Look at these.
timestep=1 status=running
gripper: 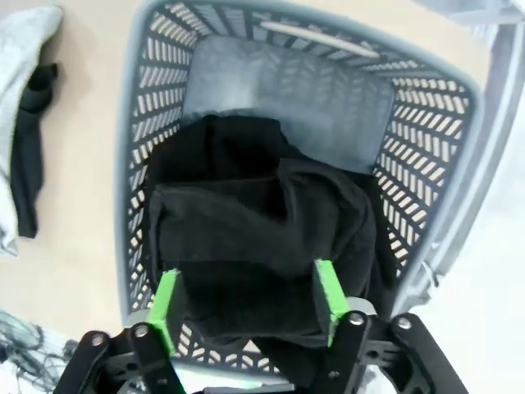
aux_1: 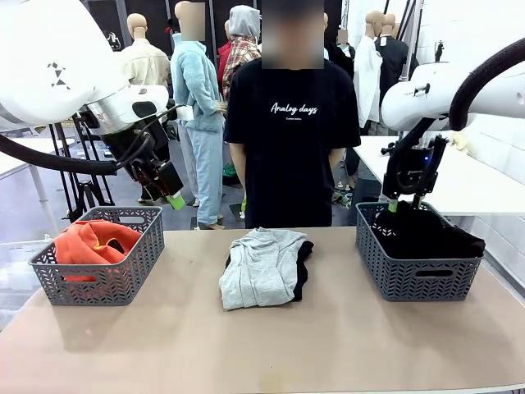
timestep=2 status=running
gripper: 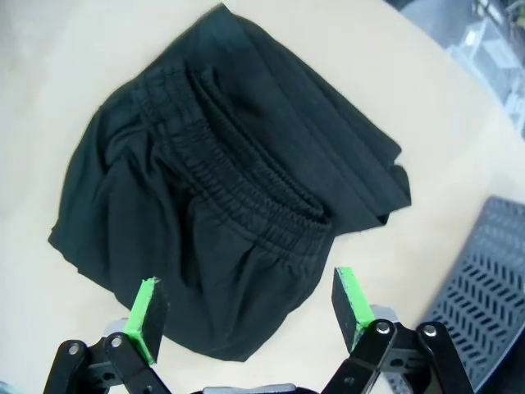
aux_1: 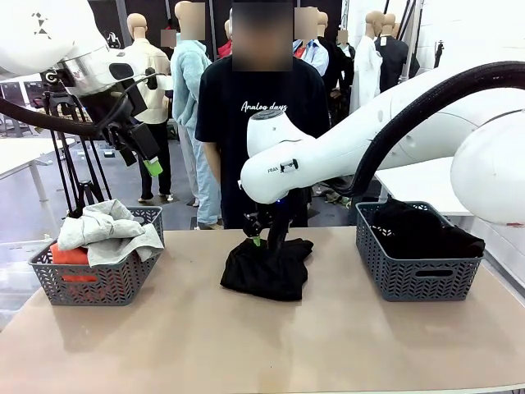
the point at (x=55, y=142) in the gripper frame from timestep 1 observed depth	28.3 centimeters
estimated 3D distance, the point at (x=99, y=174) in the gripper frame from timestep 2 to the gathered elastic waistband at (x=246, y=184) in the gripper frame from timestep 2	9.9 centimeters
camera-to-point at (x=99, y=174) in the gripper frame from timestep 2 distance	17.7 centimeters
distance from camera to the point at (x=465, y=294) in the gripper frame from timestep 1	122.4 centimeters
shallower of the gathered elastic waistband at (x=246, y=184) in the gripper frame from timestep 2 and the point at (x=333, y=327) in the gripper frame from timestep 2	the gathered elastic waistband at (x=246, y=184) in the gripper frame from timestep 2
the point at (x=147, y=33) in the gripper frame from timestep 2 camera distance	19.1 centimeters
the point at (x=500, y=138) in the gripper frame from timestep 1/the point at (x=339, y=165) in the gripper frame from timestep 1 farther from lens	the point at (x=500, y=138) in the gripper frame from timestep 1
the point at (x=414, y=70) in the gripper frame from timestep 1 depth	17.9 centimeters
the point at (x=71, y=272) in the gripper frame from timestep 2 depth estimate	22.7 centimeters
